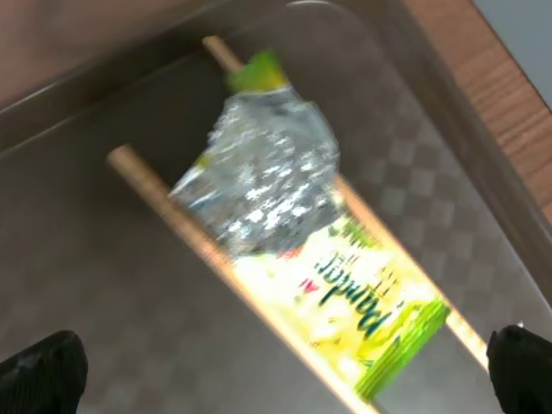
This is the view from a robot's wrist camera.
Q1. Moving the black tray at (20, 251) the least distance sideways to touch a side border, which border, right or left, would it touch?
A1. left

Q2. With the camera turning rightward, would whatever is at the centre of the current view leave the shot later or earlier than the black tray at (20, 251)?
A2. later

